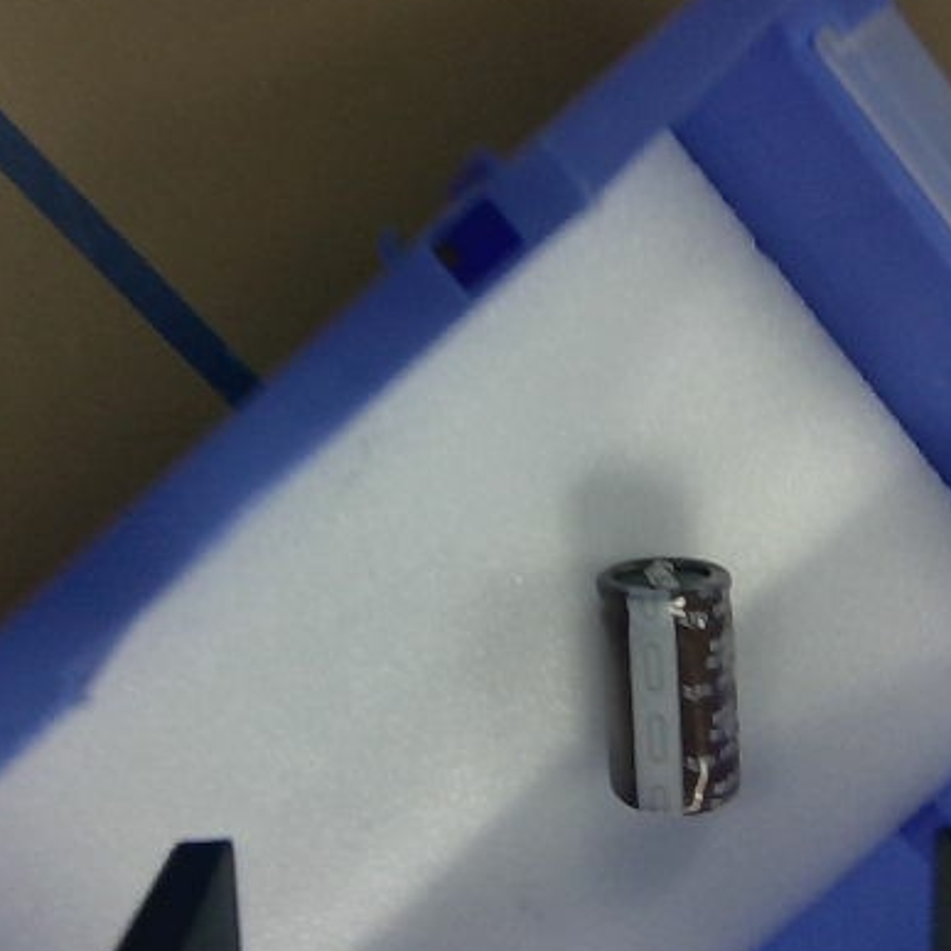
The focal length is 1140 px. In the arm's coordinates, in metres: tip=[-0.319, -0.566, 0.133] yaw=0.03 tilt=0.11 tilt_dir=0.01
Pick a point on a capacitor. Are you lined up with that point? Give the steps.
Capacitor: at (664, 605)
Going straight down, the gripper lands at: (487, 623)
Offset right in the picture: about 0.040 m
Offset up in the picture: about 0.008 m
Picture right, in the arm's axes = (cos(yaw), sin(yaw)) = (cos(0.03), sin(0.03)) = (1.000, 0.030)
Picture up, in the arm's axes = (-sin(yaw), cos(yaw)) = (-0.030, 1.000)
Move = offset right * picture right + offset up * picture up = 0.040 * (1.000, 0.030) + 0.008 * (-0.030, 1.000) = (0.040, 0.009) m
New position = tip + move = (-0.319, -0.566) + (0.040, 0.009) = (-0.279, -0.557) m
Length of the move = sqrt(0.040^2 + 0.009^2) = 0.041 m
Lined up (within 0.02 m)? 0.041 >= 0.02, so no
